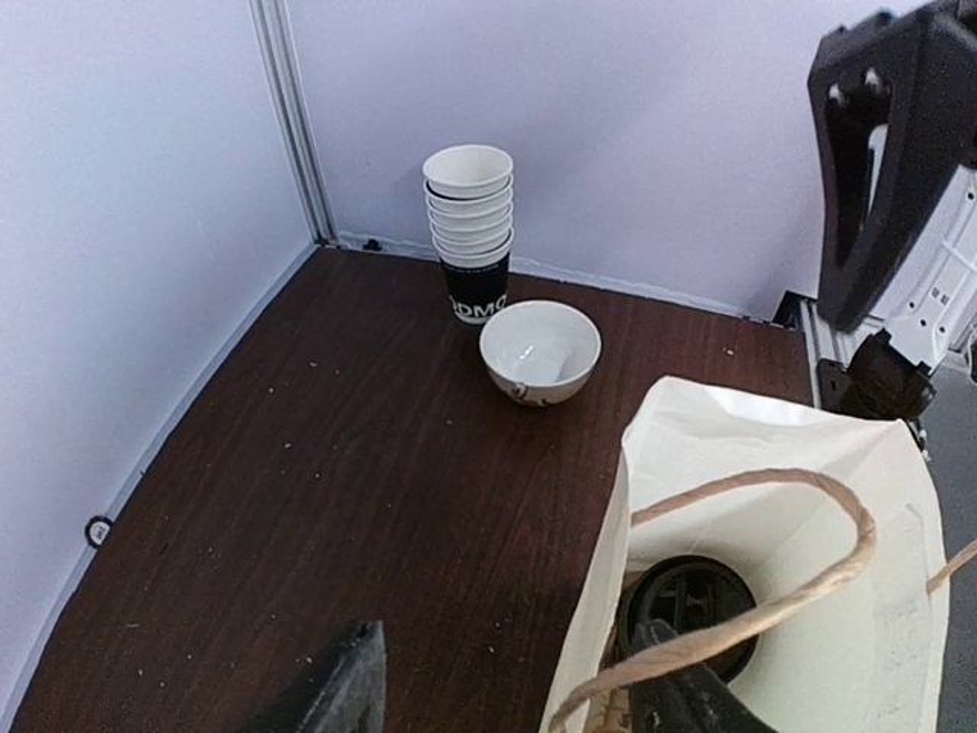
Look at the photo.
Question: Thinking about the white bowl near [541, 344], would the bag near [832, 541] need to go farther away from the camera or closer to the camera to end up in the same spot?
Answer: farther

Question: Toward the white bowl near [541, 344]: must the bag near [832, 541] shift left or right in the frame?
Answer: left

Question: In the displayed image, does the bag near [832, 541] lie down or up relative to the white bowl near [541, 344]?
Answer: down

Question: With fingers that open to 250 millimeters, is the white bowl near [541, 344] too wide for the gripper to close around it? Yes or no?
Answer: no

